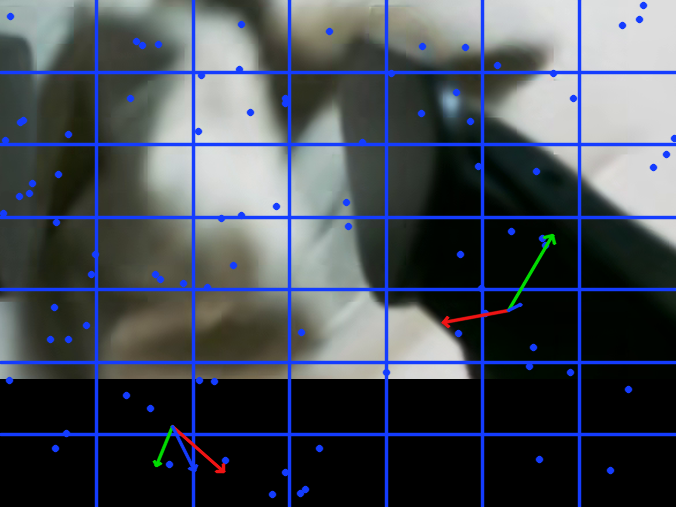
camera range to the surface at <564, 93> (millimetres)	293
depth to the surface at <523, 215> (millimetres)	77
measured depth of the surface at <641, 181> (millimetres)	303
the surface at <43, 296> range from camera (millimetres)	202
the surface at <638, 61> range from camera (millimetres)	311
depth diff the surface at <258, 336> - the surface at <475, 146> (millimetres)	142
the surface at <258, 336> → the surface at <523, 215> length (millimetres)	164
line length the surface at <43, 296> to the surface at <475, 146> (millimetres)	171
